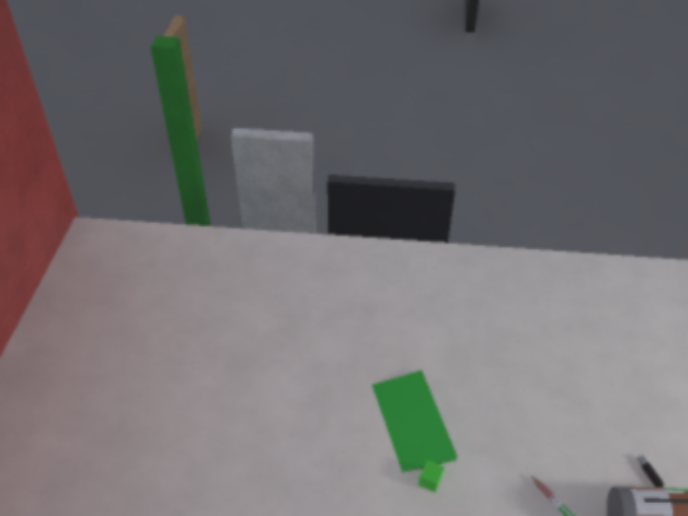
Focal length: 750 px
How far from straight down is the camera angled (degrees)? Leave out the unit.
48
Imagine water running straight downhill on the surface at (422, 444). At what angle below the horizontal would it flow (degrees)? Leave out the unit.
9
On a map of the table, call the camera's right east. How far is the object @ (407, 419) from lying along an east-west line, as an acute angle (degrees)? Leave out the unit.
76
